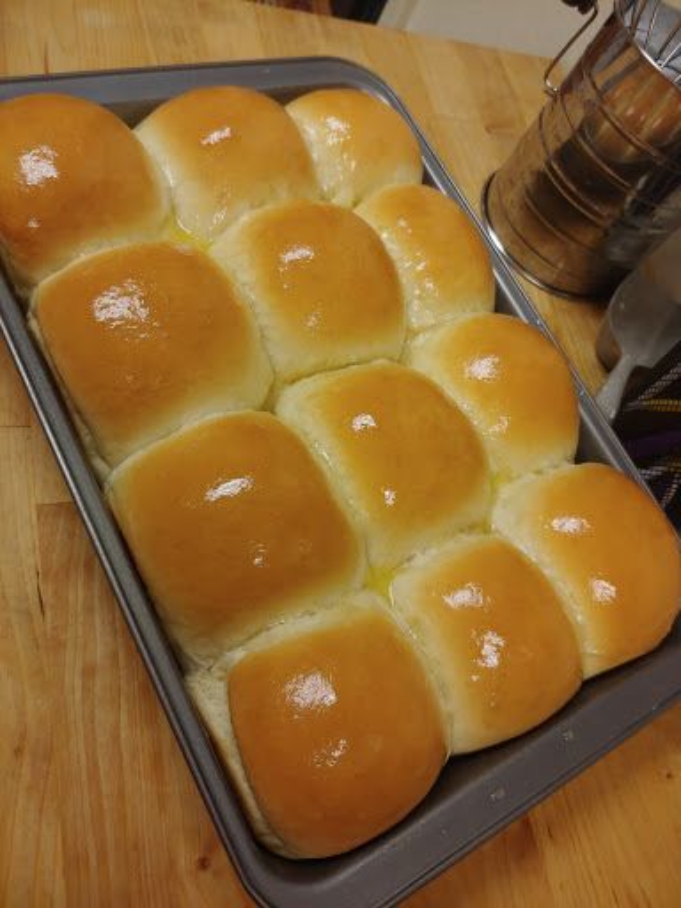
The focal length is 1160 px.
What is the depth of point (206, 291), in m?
0.49
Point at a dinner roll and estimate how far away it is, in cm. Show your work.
Pixel: (327, 729)
Opposite edges: (323, 855), (330, 610)
Span in pixels = sqrt((330 - 323)^2 + (855 - 610)^2) = 245 px
Real span: about 9.3 cm
Depth = focal length * real span / span in pixels = 1160 * 9.3 / 245 = 44.0 cm
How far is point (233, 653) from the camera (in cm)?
45.8
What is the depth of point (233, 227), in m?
0.53
